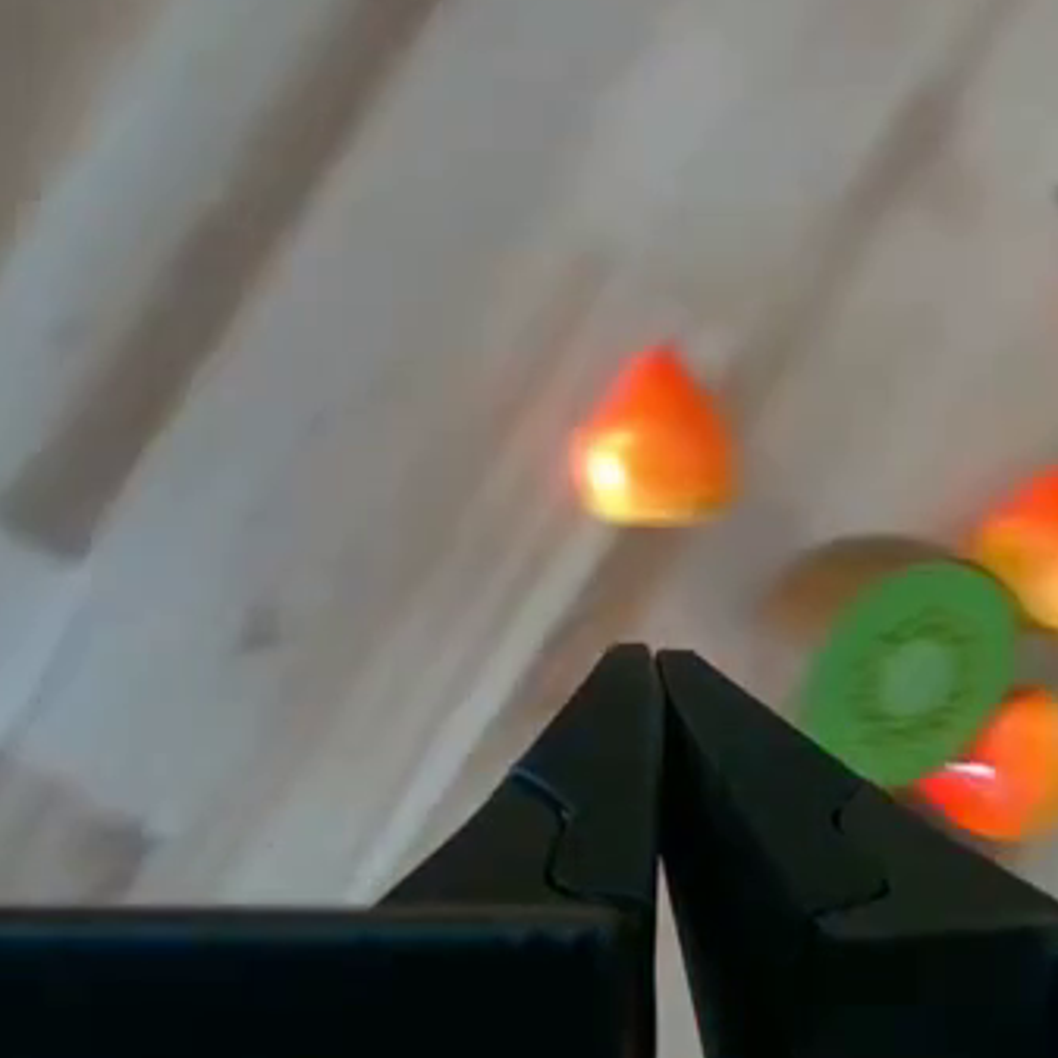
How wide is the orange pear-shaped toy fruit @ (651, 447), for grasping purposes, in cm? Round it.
roughly 3 cm
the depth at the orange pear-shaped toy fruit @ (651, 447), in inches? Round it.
It's roughly 7 in from the lens.
